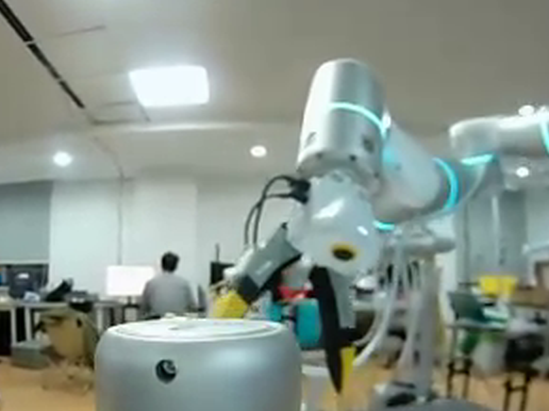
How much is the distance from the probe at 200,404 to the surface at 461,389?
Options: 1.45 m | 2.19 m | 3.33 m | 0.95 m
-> 3.33 m
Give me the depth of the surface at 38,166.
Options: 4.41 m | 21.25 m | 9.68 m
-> 4.41 m
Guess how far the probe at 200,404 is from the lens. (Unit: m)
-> 0.07 m
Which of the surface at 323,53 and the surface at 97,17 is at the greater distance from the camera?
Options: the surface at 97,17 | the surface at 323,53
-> the surface at 323,53
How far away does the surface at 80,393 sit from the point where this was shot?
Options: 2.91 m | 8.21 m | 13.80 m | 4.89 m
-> 2.91 m
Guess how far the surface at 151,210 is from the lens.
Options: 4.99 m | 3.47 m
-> 4.99 m
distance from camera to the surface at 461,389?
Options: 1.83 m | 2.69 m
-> 2.69 m
